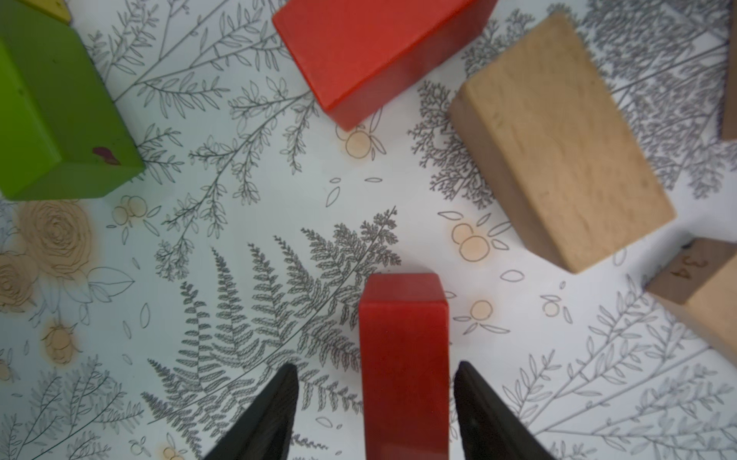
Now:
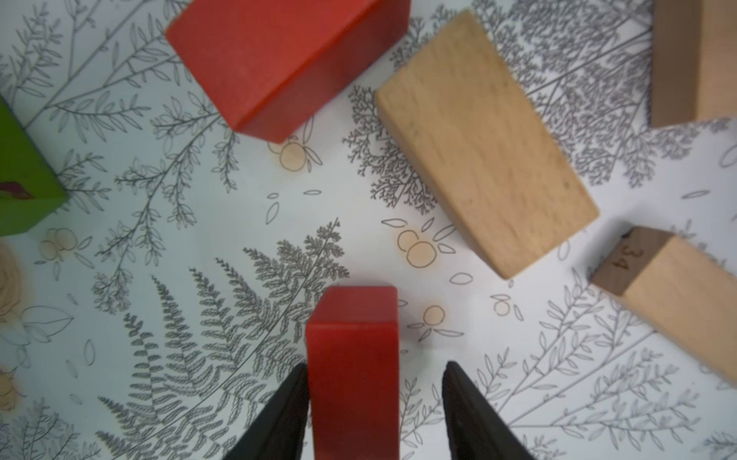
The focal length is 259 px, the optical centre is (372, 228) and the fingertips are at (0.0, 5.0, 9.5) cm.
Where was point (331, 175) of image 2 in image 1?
[393, 165]
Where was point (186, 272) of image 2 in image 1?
[244, 246]
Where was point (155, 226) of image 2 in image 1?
[220, 200]
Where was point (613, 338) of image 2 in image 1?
[664, 350]
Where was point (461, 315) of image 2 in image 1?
[509, 312]
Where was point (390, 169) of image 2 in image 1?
[452, 163]
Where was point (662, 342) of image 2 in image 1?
[717, 359]
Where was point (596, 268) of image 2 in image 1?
[652, 277]
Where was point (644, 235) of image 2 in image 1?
[709, 247]
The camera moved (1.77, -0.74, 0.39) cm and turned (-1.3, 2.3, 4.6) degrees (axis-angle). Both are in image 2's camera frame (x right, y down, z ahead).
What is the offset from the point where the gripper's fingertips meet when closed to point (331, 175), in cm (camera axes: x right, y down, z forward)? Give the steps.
Same point in image 1: (393, 165)
Lens distortion: small
Corrected for the turn = (393, 165) rotated by (1.3, -2.3, -4.6) degrees = (377, 158)
Shift in x = 377 - 331 = 46 px
Pixels from centre = 377 - 372 = 5 px
Depth = (focal length * move right - pixels from centre * move ahead) / shift = (259 * 1.77 - 5 * 0.39) / 46 = (458.43 - 1.95) / 46 = 456.48 / 46 = 9.9 cm
Right of the camera = (x - centre x) * depth / focal length = (331 - 372) * 9.9 / 259 = -1.6 cm
Down from the camera = (y - centre y) * depth / focal length = (175 - 228) * 9.9 / 259 = -2.0 cm
Offset = (right, down, depth) - fingertips = (-1.6, -2.0, 9.9) - (0.0, 5.0, 9.5) = (-1.6, -7.0, 0.4) cm
If I closed now, would that point be between the fingertips? no
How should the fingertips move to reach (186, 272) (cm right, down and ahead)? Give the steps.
Same point in image 1: (244, 246)
Lens distortion: small
Corrected for the turn = (244, 246) rotated by (1.3, -2.3, -4.6) degrees = (233, 251)
Shift in x = 233 - 186 = 47 px
Pixels from centre = 233 - 372 = -139 px
Depth = (focal length * move right - pixels from centre * move ahead) / shift = (259 * 1.77 - (-139) * 0.39) / 47 = (458.43 - (-54.21)) / 47 = 512.64 / 47 = 10.9 cm
Right of the camera ~ -7.9 cm
Down from the camera ~ 1.7 cm
Offset = (right, down, depth) - fingertips = (-7.9, 1.7, 10.9) - (0.0, 5.0, 9.5) = (-7.9, -3.3, 1.4) cm
If I closed now, would that point be between the fingertips? no
